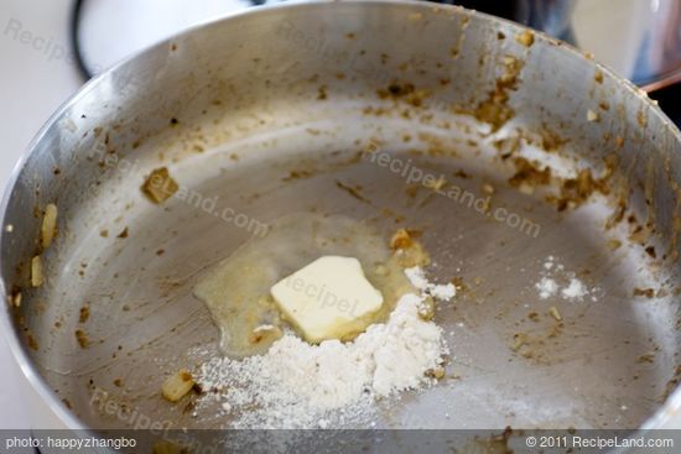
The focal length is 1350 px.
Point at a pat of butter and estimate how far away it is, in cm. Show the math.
Pixel: (328, 298)
Endpoints: (273, 296), (381, 299)
Size in pixels = √((381 − 273)² + (299 − 296)²) = 108 px
Physical size ≈ 4.1 cm
Distance from the camera = focal length × physical size ÷ size in pixels = 1350 × 4.1 ÷ 108 = 51.2 cm
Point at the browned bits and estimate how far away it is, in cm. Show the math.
Pixel: (48, 225)
Endpoints: (46, 246), (52, 203)
Size in pixels = √((52 − 46)² + (246 − 203)²) = 43 px
Physical size ≈ 1.7 cm
Distance from the camera = focal length × physical size ÷ size in pixels = 1350 × 1.7 ÷ 43 = 53.4 cm
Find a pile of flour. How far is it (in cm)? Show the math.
Pixel: (331, 372)
Endpoints: (204, 397), (440, 338)
Size in pixels = √((440 − 204)² + (397 − 338)²) = 243 px
Physical size ≈ 8.9 cm
Distance from the camera = focal length × physical size ÷ size in pixels = 1350 × 8.9 ÷ 243 = 49.4 cm
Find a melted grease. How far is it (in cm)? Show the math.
Pixel: (286, 257)
Endpoints: (207, 304), (385, 238)
Size in pixels = √((385 − 207)² + (304 − 238)²) = 190 px
Physical size ≈ 7.5 cm
Distance from the camera = focal length × physical size ÷ size in pixels = 1350 × 7.5 ÷ 190 = 53.3 cm
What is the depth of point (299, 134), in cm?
59.0
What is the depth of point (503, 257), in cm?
53.5
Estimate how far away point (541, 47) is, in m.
0.560
